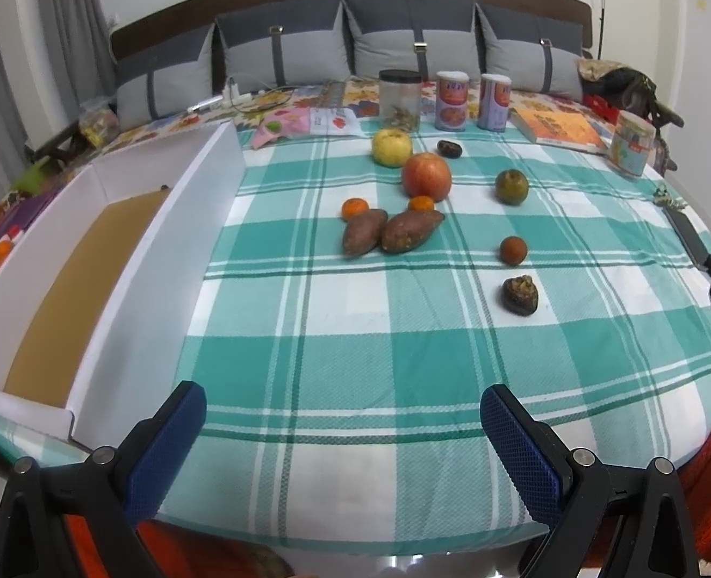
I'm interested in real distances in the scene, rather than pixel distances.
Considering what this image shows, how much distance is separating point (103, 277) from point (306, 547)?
1.369 ft

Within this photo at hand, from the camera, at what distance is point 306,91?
113.9 cm

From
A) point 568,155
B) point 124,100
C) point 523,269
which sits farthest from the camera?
point 124,100

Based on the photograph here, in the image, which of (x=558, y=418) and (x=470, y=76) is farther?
(x=470, y=76)

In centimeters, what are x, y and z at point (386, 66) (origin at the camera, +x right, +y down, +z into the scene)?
(13.9, -92.5, 115.5)

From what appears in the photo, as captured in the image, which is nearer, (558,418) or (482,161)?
(558,418)

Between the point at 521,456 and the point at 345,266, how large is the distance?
288 mm

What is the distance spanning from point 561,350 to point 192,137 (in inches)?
22.86

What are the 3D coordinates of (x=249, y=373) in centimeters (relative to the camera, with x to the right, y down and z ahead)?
(-9.1, 7.3, 27.1)

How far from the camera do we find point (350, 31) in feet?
3.742

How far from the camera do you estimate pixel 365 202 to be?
0.398 m

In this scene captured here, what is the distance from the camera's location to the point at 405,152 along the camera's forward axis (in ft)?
1.552

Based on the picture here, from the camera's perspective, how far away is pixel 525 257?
1.139 feet

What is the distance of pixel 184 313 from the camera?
0.303 m

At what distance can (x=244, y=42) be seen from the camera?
3.524 ft

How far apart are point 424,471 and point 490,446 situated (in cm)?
5.4

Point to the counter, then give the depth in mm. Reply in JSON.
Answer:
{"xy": [346, 365], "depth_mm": 273}

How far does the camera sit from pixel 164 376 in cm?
25.4
